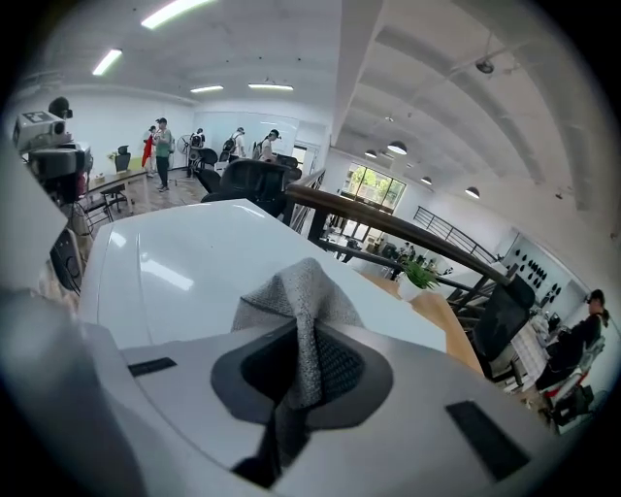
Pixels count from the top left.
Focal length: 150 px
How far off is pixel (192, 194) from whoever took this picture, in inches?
107
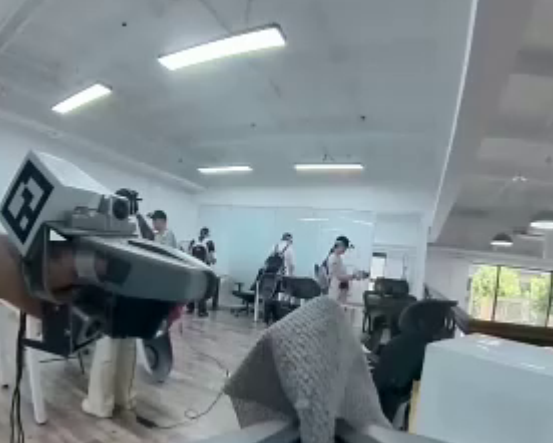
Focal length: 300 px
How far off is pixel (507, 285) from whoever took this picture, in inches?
209
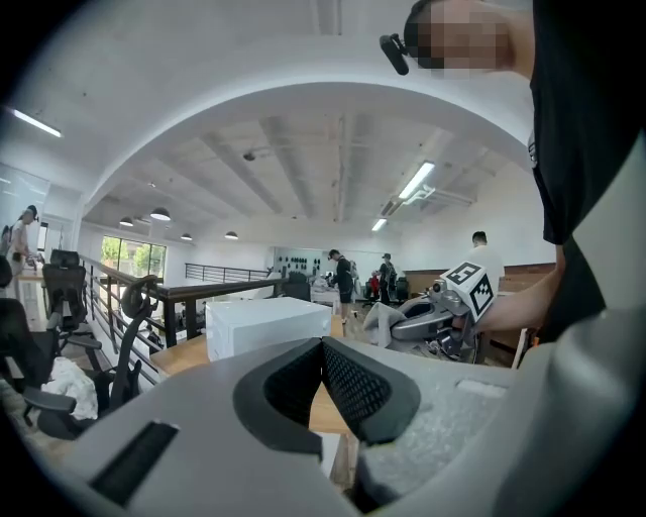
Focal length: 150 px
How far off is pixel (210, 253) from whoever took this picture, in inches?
225
